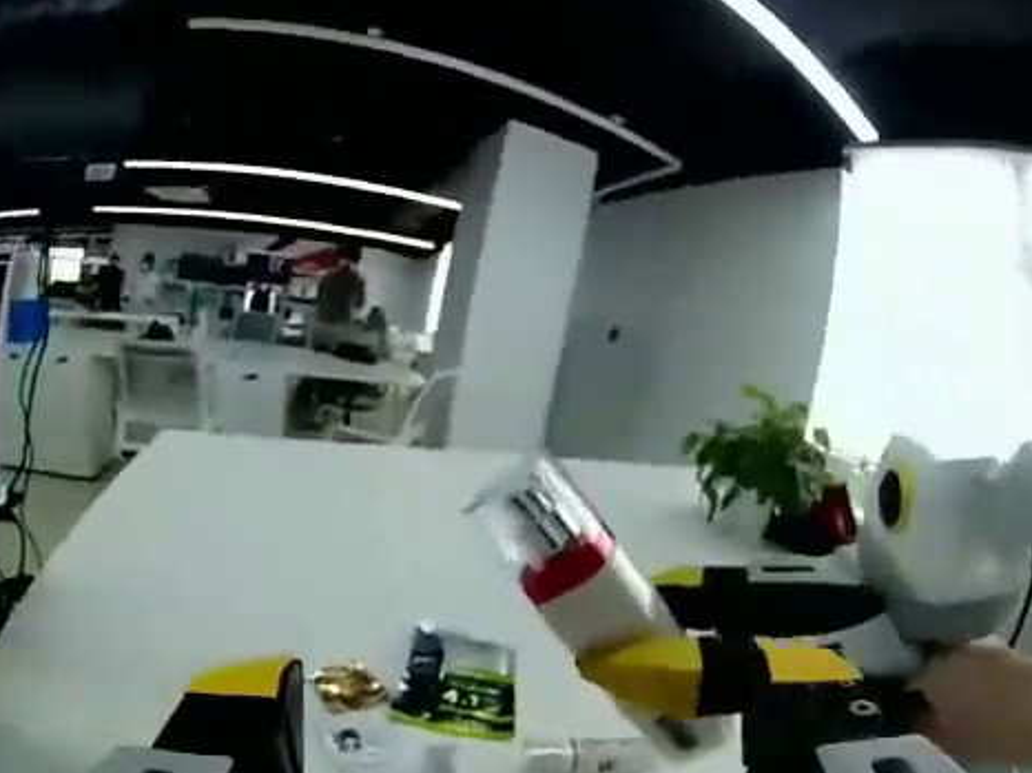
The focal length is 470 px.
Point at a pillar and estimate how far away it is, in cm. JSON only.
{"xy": [510, 293], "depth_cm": 299.2}
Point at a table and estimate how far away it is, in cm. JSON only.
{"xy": [222, 548], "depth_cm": 55.4}
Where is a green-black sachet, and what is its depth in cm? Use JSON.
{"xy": [459, 685], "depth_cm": 42.5}
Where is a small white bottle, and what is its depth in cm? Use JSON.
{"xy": [581, 756], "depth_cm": 32.8}
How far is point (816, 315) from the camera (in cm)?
223.1
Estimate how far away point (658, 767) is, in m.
0.347
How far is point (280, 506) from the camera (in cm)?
73.4
